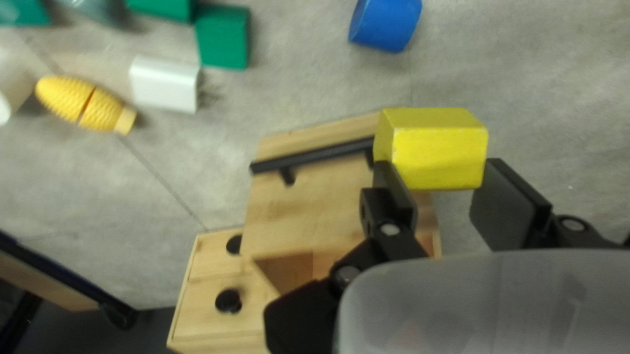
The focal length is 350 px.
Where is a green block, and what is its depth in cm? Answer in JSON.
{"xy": [221, 20], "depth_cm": 25.0}
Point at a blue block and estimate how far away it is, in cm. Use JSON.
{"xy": [384, 22], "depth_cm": 24.6}
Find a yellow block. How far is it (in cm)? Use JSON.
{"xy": [431, 139], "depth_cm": 14.1}
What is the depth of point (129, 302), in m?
0.788
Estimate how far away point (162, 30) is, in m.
0.282
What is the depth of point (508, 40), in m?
0.288
